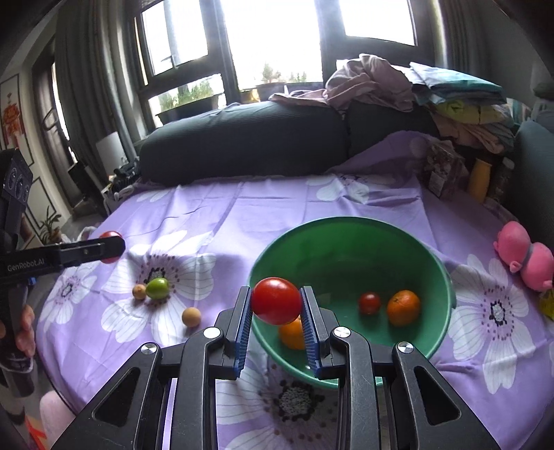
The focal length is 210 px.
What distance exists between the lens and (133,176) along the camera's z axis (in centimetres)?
70.5

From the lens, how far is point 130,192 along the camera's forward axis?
0.679 metres

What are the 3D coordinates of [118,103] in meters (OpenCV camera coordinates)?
(-0.993, -0.852, 0.874)

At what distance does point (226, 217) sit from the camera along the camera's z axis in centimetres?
43.8

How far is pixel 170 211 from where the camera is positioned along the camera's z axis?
0.474 meters

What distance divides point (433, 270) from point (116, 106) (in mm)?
1586

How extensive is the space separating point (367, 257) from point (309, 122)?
16.95 inches

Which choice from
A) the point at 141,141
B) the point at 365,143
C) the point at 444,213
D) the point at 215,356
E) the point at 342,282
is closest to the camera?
the point at 215,356

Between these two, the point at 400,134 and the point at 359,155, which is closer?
the point at 400,134

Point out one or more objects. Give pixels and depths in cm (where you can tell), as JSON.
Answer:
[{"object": "pink plush toy", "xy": [525, 256]}, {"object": "green fruit", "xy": [158, 288], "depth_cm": 28.5}]

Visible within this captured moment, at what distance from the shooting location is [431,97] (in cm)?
35.0

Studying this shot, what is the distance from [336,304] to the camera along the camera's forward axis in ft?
0.824

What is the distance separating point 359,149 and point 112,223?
2.497 feet

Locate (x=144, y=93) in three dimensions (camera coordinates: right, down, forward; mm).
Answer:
(-908, -998, 1019)

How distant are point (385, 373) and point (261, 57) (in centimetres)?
144.0

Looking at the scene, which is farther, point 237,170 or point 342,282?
point 237,170

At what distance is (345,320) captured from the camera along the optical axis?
233mm

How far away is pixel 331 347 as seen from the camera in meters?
0.074
